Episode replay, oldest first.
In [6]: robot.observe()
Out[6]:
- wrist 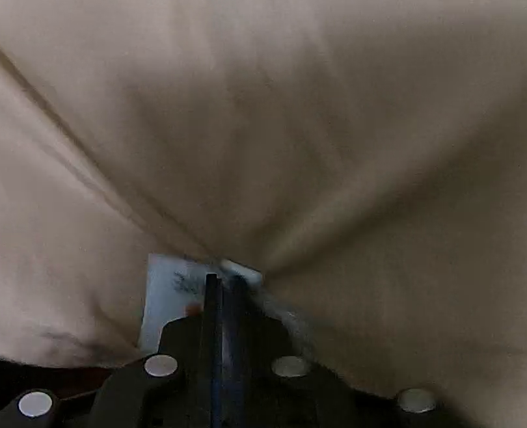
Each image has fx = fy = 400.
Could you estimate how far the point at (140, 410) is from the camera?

6.4 cm.

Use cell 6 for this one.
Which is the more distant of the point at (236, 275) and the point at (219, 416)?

The point at (236, 275).

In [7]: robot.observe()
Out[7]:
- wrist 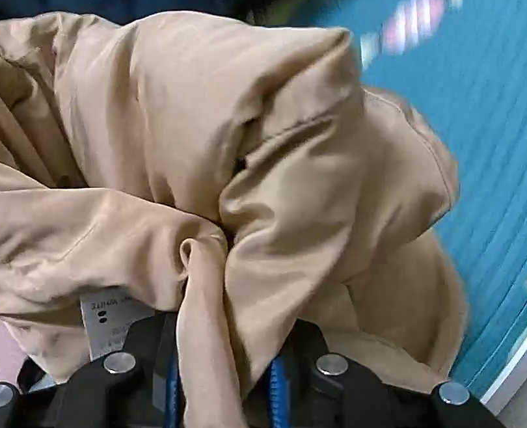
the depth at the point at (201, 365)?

8.1 cm.

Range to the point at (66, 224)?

9.5 cm.

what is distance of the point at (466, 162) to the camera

32.9 cm.

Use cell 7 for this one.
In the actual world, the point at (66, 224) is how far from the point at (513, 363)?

30.3 cm.

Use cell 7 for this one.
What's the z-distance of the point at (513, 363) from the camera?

24.3 cm.

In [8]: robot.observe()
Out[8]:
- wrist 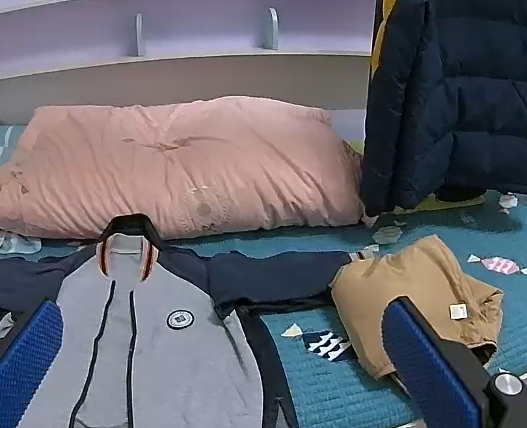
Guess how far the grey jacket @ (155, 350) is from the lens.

63.6 cm.

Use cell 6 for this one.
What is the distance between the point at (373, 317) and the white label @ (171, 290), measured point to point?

5.9 cm.

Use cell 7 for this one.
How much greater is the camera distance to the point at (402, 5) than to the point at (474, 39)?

9.7 cm.

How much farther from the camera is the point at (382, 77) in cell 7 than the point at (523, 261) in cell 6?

35.5 cm.

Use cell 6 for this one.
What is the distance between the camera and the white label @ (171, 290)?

11.6 cm.

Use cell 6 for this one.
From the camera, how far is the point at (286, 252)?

11.2 cm.

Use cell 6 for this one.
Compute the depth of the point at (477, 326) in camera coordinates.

9.1 cm.

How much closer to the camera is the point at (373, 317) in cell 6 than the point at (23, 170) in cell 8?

76.1 cm.

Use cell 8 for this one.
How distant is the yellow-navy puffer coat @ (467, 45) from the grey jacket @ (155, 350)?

88.3 cm.

